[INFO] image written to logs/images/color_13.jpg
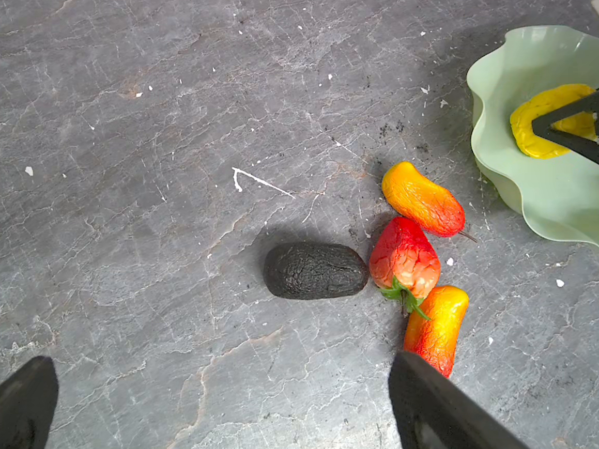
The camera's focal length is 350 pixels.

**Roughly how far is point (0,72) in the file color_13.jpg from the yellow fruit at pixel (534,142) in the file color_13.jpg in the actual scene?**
564 mm

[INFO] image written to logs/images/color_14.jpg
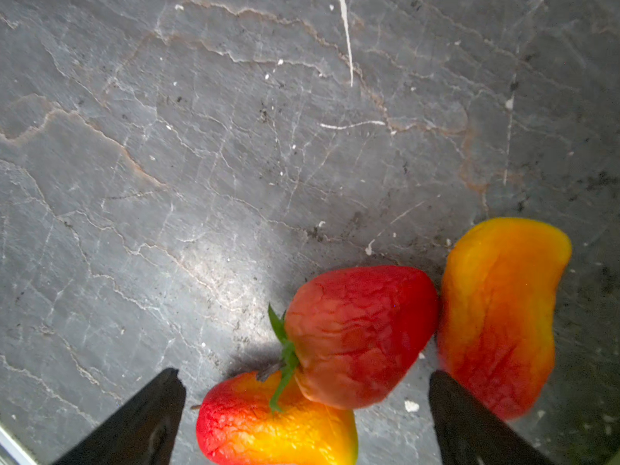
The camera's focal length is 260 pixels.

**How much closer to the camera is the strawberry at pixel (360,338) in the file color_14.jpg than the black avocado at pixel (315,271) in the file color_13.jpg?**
220 mm

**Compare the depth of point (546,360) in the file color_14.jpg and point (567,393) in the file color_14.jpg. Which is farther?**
Point (567,393) in the file color_14.jpg

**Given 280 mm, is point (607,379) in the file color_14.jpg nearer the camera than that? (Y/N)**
Y

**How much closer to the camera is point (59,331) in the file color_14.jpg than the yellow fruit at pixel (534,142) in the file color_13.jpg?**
246 mm

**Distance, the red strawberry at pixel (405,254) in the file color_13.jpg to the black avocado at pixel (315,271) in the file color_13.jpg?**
82 mm

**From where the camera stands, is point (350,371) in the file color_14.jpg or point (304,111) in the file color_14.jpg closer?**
Point (350,371) in the file color_14.jpg

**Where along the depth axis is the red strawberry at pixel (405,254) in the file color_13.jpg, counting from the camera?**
343 mm

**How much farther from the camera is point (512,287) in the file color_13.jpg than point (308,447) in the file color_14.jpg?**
290 mm

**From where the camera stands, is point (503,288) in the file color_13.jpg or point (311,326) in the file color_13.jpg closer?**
Point (311,326) in the file color_13.jpg

